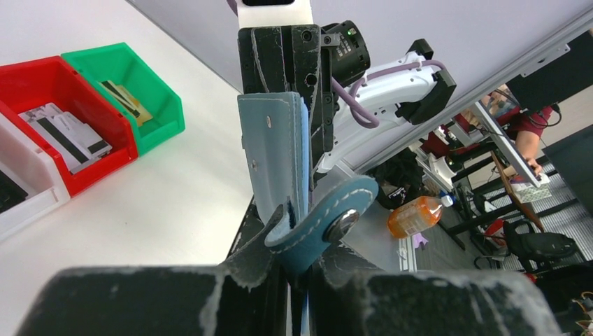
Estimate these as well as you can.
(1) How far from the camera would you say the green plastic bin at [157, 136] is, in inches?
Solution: I'd say 21.1 inches.
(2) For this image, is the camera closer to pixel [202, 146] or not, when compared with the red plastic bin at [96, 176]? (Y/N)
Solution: N
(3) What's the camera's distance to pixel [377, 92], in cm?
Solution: It's roughly 41.8 centimeters from the lens.
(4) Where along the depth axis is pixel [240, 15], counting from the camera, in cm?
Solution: 22.8 centimeters.
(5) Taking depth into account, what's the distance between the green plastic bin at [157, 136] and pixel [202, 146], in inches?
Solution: I get 4.6 inches.
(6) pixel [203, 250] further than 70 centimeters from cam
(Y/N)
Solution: N
